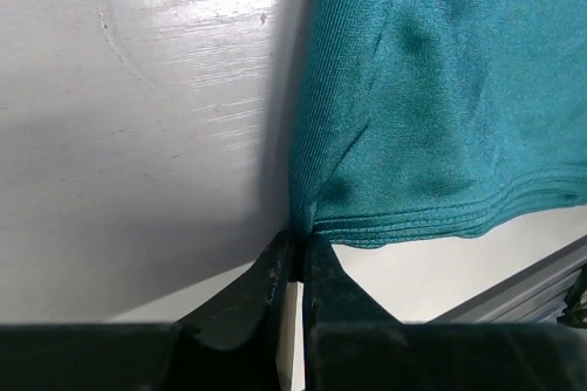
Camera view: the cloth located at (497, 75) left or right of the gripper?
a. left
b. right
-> b. right
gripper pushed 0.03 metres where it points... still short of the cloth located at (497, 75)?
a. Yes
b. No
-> a. Yes
